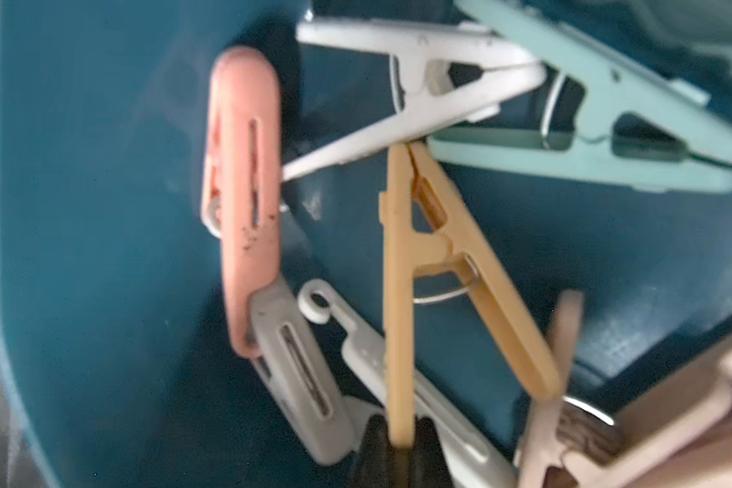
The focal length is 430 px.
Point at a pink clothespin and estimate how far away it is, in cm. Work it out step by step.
Pixel: (241, 182)
Edges: (238, 354), (243, 47)
Size in the image = √((243 − 238)² + (354 − 47)²) = 307 px
Real size ≈ 7.7 cm
Depth = focal length × real size / size in the image = 430 × 7.7 / 307 = 10.8 cm
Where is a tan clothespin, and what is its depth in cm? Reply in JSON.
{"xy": [600, 454], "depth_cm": 9.8}
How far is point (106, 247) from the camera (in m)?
0.109
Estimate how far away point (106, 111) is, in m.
0.089
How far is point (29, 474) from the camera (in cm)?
33.1
